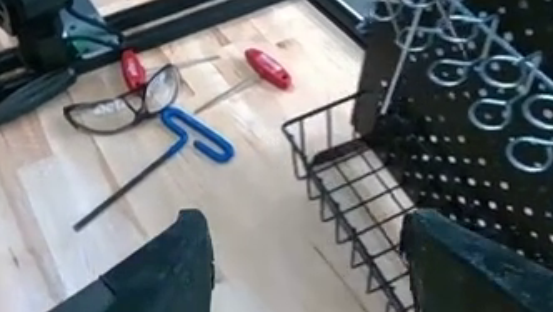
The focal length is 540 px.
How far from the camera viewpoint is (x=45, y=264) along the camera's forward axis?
50.5 cm

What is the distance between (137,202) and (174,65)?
20.4 cm

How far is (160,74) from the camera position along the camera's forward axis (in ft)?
2.184

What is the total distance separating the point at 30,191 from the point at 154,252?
0.532 metres

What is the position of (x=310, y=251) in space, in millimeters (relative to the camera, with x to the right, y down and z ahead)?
(33, 91, 523)

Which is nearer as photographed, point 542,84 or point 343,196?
point 542,84

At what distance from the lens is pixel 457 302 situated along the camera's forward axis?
0.272ft

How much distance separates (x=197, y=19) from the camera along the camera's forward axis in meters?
0.744

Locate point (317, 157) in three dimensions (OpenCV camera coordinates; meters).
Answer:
(0.044, 0.001, 0.587)

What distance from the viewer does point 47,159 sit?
58.7 cm

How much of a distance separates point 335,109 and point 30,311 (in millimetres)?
387

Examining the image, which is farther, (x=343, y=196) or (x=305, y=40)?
(x=305, y=40)

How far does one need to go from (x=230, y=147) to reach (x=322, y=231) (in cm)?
14.1

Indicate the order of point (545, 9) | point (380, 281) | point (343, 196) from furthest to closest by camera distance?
1. point (343, 196)
2. point (380, 281)
3. point (545, 9)

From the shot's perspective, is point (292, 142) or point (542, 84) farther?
point (292, 142)

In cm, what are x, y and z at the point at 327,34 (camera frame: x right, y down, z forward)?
(7.0, -16.8, 74.1)

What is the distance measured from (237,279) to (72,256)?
16.0 centimetres

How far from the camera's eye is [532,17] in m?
0.328

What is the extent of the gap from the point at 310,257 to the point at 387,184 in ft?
0.384

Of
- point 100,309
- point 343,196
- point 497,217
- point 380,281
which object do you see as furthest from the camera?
point 343,196

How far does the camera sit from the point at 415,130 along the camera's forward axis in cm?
46.1

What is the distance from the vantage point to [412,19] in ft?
1.330

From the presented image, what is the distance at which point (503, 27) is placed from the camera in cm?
34.7
